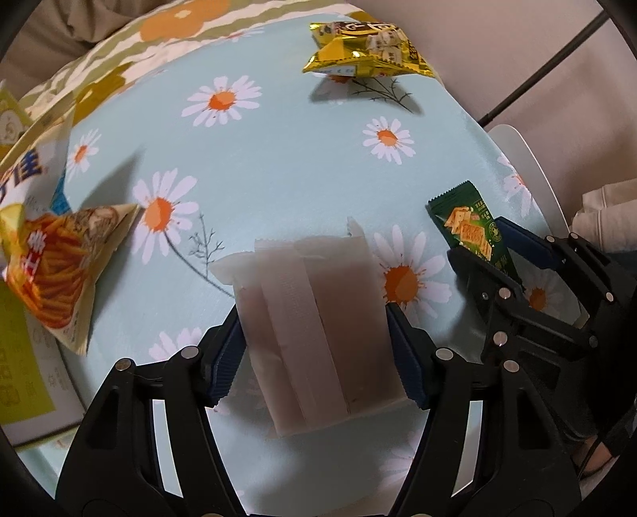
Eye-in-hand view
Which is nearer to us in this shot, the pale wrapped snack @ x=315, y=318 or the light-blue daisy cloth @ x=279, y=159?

The pale wrapped snack.

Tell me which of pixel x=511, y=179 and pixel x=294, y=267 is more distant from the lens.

Pixel x=511, y=179.

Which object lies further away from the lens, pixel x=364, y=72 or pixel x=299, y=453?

Pixel x=364, y=72.

